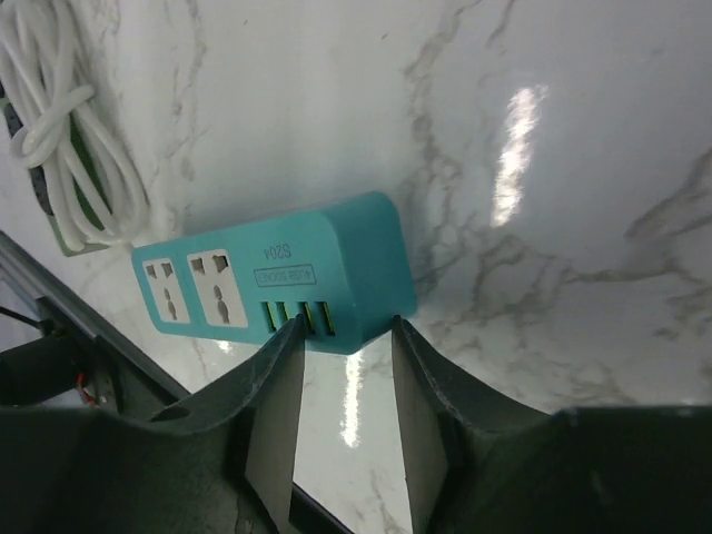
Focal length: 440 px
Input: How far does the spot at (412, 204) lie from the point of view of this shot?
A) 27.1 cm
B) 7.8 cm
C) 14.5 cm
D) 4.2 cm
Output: C) 14.5 cm
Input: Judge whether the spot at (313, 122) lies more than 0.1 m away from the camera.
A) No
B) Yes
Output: B) Yes
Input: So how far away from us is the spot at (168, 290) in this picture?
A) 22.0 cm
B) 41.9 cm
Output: A) 22.0 cm
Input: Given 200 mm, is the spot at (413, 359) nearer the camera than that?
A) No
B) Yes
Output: B) Yes
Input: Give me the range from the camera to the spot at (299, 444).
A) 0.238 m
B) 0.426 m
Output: A) 0.238 m
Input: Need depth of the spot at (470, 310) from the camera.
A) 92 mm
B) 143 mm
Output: B) 143 mm
